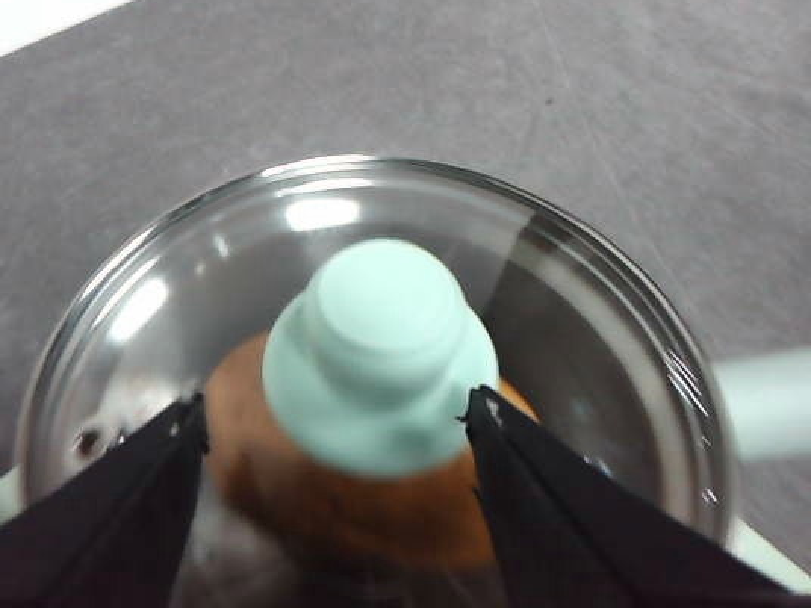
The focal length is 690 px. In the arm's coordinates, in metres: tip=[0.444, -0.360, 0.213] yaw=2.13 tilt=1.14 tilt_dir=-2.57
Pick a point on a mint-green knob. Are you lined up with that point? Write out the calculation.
Mint-green knob: pixel (372, 353)
Going straight down, the gripper lands at: (347, 449)
Gap right in the picture ≈ 0.006 m
Gap up in the picture ≈ 0.007 m
Picture right, in the arm's axes = (cos(yaw), sin(yaw)) = (cos(2.13), sin(2.13)) = (-0.531, 0.848)
Picture up, in the arm's axes = (-sin(yaw), cos(yaw)) = (-0.848, -0.531)
Move = gap right × picture right + gap up × picture up = 0.006 × (-0.531, 0.848) + 0.007 × (-0.848, -0.531) = (-0.009, 0.001) m
New position = tip + move = (0.444, -0.360) + (-0.009, 0.001) = (0.435, -0.359) m
Length of the move = √((-0.009)² + 0.001²) = 0.009 m
Lined up (within 0.02 m)? 0.009 < 0.02, so yes
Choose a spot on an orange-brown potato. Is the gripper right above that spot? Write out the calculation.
Orange-brown potato: pixel (350, 508)
Going straight down, the gripper lands at: (347, 449)
Gap right in the picture ≈ -0.001 m
Gap up in the picture ≈ -0.003 m
Picture right, in the arm's axes = (cos(yaw), sin(yaw)) = (cos(2.13), sin(2.13)) = (-0.531, 0.848)
Picture up, in the arm's axes = (-sin(yaw), cos(yaw)) = (-0.848, -0.531)
Move = gap right × picture right + gap up × picture up = -0.001 × (-0.531, 0.848) + (-0.003) × (-0.848, -0.531) = (0.003, 0.001) m
New position = tip + move = (0.444, -0.360) + (0.003, 0.001) = (0.447, -0.359) m
Length of the move = √(0.003² + 0.001²) = 0.003 m
Lined up (within 0.02 m)? 0.003 < 0.02, so yes
